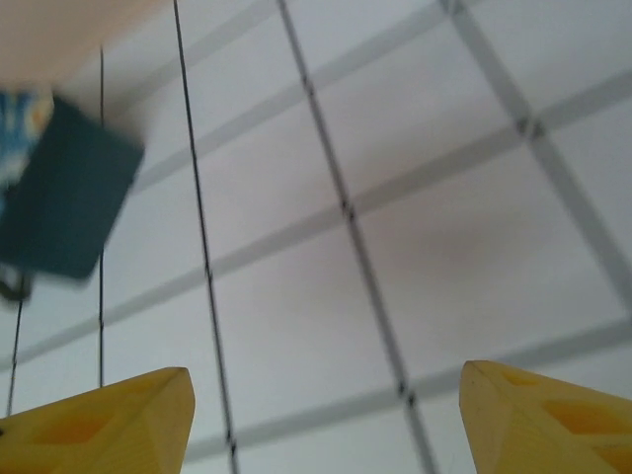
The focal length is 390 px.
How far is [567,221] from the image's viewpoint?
17.1 centimetres

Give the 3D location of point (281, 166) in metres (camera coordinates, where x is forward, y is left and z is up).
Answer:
(0.251, 0.022, 0.048)

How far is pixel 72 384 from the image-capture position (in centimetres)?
27.4

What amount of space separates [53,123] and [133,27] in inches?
7.67

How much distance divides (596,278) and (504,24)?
0.15 m

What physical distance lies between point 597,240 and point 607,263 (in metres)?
0.01

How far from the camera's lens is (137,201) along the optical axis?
304mm

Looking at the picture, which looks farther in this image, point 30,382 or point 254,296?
point 30,382

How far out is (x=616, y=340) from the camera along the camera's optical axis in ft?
0.49

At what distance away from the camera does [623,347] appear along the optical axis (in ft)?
0.49

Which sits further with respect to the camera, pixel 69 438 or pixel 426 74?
pixel 426 74

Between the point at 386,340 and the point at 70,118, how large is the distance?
9.95 inches

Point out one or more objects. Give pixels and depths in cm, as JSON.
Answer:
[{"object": "box", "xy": [64, 193], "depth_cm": 27.1}]

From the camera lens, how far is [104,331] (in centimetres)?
27.7

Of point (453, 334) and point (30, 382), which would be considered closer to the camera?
point (453, 334)

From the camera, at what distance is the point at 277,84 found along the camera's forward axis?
276 millimetres

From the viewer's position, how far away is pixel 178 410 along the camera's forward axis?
8.6cm

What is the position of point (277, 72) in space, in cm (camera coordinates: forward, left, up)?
(28.0, 2.7, 12.1)
